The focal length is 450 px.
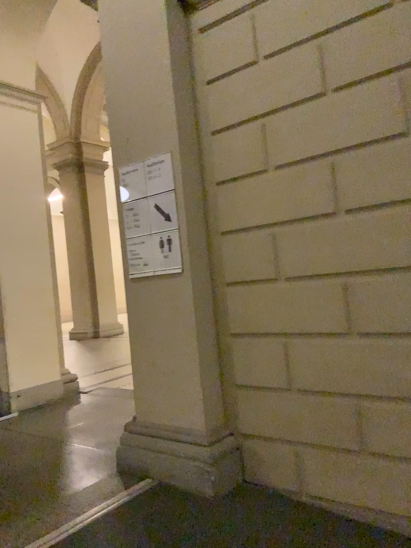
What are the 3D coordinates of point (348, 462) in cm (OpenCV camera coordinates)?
(68, 91, 213)

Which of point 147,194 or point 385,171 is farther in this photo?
point 147,194

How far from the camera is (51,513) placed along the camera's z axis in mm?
2254

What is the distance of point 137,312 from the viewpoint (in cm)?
272

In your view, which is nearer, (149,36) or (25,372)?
(149,36)

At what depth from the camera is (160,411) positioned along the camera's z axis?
105 inches

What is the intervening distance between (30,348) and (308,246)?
3.33 m

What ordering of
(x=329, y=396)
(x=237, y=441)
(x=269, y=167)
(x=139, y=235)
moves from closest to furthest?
1. (x=329, y=396)
2. (x=269, y=167)
3. (x=237, y=441)
4. (x=139, y=235)

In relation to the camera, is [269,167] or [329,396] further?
[269,167]

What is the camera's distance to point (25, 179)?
183 inches

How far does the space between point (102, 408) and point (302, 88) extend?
313 cm

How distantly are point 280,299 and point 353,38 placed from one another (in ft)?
4.14

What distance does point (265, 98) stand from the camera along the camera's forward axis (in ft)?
7.66

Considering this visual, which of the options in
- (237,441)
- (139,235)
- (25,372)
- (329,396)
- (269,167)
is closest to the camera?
(329,396)

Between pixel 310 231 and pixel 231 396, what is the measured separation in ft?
3.32

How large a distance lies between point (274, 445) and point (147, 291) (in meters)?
1.10

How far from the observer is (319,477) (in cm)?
223

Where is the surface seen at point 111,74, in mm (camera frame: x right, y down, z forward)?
(-579, -1199, 2824)

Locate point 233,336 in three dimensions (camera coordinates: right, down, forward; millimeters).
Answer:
(159, 376, 2510)

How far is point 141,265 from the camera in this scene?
8.84 feet

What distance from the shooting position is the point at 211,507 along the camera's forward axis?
2.24m

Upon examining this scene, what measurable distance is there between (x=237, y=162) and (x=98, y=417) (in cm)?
253

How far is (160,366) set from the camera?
2652 millimetres
